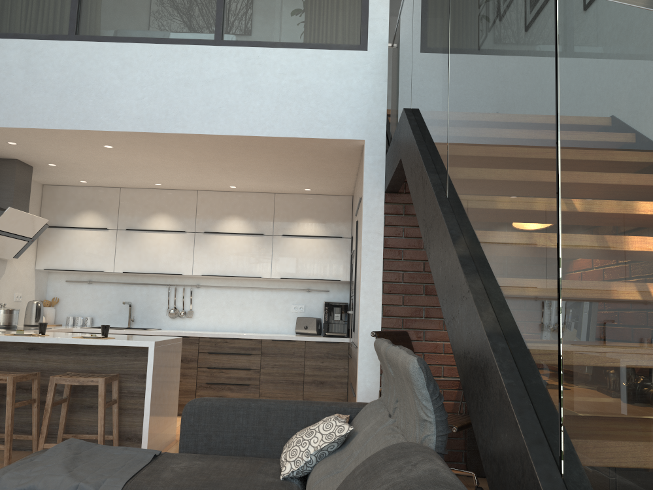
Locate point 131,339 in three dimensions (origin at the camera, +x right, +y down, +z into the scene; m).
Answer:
(-1.44, 0.70, 4.28)

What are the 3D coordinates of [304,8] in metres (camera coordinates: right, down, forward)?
(-0.17, -1.85, 4.53)

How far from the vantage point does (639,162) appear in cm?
81

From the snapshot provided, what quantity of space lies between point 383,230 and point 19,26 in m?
3.24

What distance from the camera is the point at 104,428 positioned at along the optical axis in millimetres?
3954

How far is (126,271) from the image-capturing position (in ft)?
20.8

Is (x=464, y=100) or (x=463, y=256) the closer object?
(x=463, y=256)

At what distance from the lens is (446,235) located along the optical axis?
1.94 metres

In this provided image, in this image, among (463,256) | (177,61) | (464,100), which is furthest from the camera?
(177,61)

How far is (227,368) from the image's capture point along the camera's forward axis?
594 centimetres

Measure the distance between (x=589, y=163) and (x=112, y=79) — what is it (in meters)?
4.18

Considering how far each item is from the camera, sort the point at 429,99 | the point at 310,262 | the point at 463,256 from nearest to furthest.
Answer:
1. the point at 463,256
2. the point at 429,99
3. the point at 310,262

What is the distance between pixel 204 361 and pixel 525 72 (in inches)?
204

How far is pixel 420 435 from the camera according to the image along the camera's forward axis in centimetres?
165

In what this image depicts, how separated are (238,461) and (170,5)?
11.6 ft

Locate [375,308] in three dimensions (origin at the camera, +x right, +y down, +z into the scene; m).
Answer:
(0.36, 0.46, 4.21)

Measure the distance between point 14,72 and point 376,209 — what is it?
116 inches

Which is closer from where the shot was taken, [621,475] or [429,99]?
[621,475]

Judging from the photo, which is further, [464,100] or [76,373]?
[76,373]

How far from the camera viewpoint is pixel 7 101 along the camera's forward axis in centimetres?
440

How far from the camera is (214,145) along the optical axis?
4.66m

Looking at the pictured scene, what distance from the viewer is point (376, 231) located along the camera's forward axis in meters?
4.27

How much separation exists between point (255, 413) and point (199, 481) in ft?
1.84
